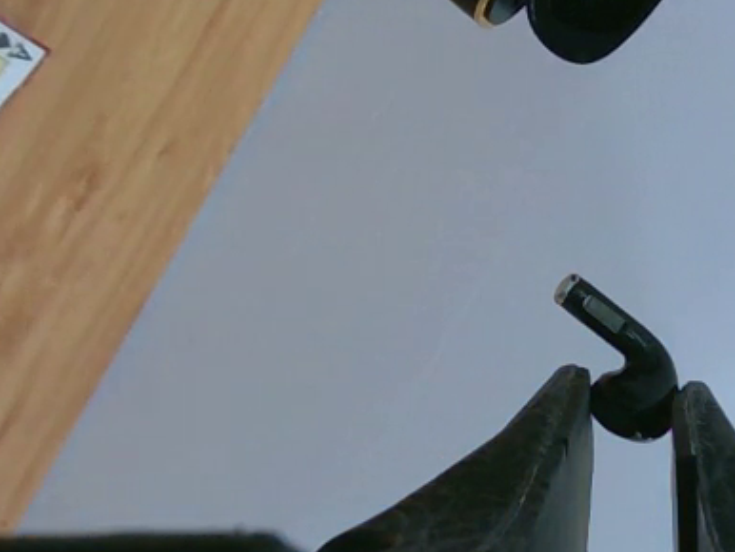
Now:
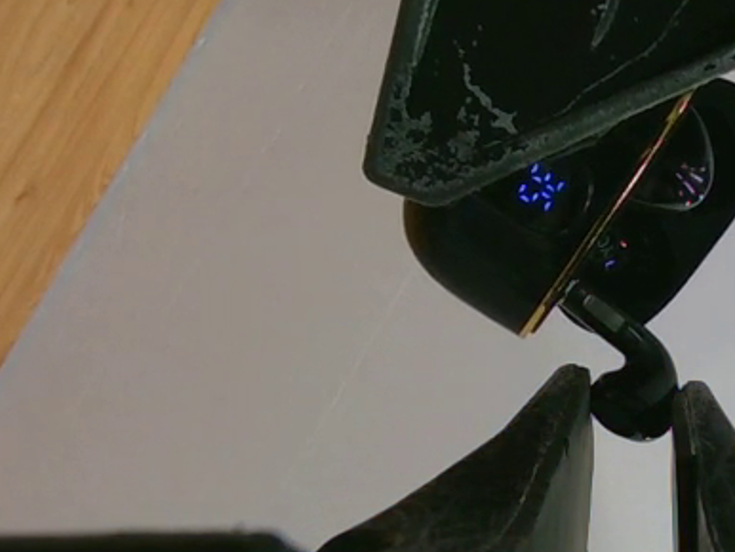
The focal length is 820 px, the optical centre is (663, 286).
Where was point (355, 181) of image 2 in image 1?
[460, 145]
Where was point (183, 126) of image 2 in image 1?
[303, 91]
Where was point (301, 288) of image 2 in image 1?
[408, 247]
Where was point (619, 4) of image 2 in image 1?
moved
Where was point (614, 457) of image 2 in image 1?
hidden
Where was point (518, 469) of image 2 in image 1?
on the gripper
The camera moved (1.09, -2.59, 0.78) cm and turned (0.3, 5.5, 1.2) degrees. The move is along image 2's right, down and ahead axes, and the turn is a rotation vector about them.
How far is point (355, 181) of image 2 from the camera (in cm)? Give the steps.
Match in image 1: (460, 145)
Lens distortion: small
Without the rotation = (460, 145) rotated by (-0.3, -5.5, -1.2) degrees = (371, 151)
Parallax in y = 151 − 181 = -30 px
Pixels from centre = 151 − 286 = -135 px
Depth = (focal length × move down − pixels from centre × move ahead) / parallax = (820 × (-2.59) − (-135) × 0.78) / (-30) = (-2123.8 − (-105.3)) / (-30) = -2018.5 / (-30) = 67.3 cm
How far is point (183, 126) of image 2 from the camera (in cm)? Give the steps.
Match in image 1: (303, 91)
Lens distortion: small
Without the rotation = (303, 91) rotated by (-0.3, -5.5, -1.2) degrees = (201, 95)
Parallax in y = 95 − 126 = -31 px
Pixels from centre = 95 − 286 = -191 px
Depth = (focal length × move down − pixels from centre × move ahead) / parallax = (820 × (-2.59) − (-191) × 0.78) / (-31) = (-2123.8 − (-148.98)) / (-31) = -1974.82 / (-31) = 63.7 cm
